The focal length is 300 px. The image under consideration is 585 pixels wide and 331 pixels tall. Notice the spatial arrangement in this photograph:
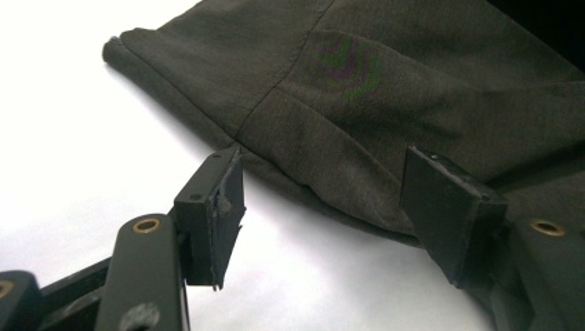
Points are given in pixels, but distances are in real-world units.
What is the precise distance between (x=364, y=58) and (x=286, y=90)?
5.6 centimetres

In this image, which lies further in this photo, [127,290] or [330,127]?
[330,127]

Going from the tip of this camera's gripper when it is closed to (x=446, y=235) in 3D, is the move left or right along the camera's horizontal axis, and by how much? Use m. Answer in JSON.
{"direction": "right", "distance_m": 0.030}

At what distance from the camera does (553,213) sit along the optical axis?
6.39 inches

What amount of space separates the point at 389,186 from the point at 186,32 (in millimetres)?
195

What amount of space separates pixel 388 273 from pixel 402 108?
106 mm

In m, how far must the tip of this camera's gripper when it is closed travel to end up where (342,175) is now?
0.074

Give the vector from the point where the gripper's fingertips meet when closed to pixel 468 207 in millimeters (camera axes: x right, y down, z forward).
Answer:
(32, 8, -41)

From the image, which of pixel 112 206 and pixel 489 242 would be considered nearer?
pixel 489 242

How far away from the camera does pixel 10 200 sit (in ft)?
0.509

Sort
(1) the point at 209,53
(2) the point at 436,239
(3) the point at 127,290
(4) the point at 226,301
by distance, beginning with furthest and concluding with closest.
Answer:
(1) the point at 209,53, (4) the point at 226,301, (2) the point at 436,239, (3) the point at 127,290

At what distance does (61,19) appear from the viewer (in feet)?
0.756

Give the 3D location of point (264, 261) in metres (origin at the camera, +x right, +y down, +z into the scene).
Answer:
(-0.016, 0.055, 0.171)

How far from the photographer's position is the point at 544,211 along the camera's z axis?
0.538 feet

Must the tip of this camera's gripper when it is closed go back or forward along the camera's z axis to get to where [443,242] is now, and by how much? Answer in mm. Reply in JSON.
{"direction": "back", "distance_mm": 34}

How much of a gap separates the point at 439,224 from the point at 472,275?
1.4 centimetres

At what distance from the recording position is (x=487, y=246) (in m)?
0.070

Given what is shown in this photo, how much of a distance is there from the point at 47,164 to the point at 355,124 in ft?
0.609

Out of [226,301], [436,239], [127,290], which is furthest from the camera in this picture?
[226,301]

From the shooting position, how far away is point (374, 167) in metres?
0.186

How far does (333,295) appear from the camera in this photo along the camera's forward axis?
0.171m

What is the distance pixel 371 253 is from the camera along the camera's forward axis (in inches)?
7.54

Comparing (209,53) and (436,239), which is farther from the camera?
(209,53)

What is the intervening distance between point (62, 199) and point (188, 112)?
8.6 centimetres

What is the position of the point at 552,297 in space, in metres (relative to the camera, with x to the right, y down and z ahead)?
(0.042, 0.021, 0.049)

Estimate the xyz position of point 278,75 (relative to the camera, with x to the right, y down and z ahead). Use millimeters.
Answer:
(-10, -63, 209)

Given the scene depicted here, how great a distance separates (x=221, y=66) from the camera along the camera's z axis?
217 mm
